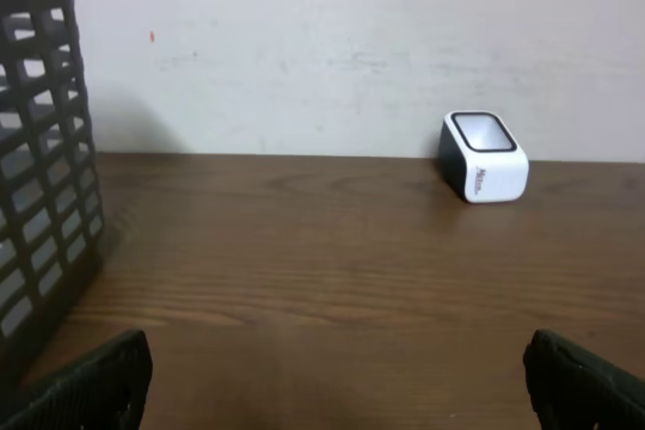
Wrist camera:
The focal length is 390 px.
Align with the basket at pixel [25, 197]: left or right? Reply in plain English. From what I can see, left.
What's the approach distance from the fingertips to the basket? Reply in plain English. It's 149 mm.
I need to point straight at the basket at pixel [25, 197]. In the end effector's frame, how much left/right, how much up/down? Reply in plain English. It's 192 mm left and 23 mm down in the gripper's frame.
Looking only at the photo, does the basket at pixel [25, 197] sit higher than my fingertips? Yes.
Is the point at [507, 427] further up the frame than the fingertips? No.
